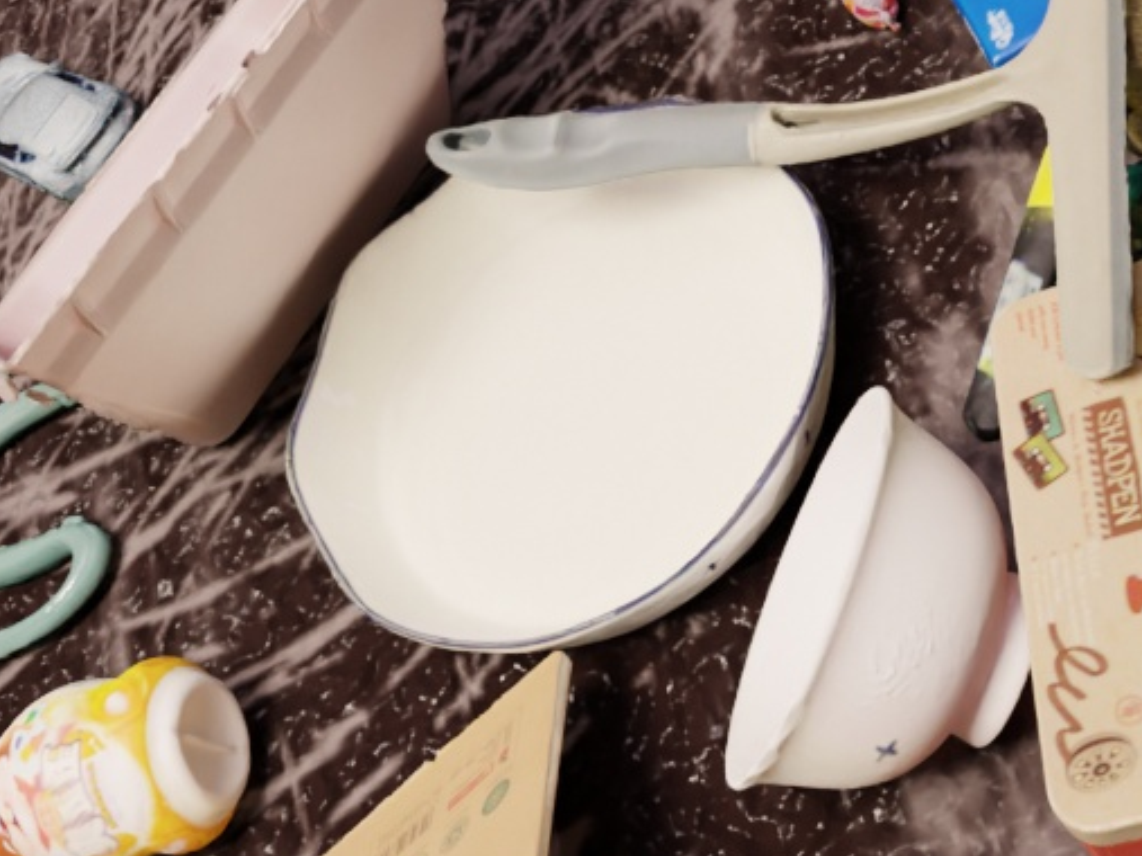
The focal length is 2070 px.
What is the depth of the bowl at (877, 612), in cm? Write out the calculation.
Endpoints: (885, 387), (743, 790)
Physical size ~ 12.1 cm
Size in pixels = sqrt((885 - 743)**2 + (790 - 387)**2) = 427 px
Depth = focal length * physical size / size in pixels = 2070 * 12.1 / 427 = 58.7 cm
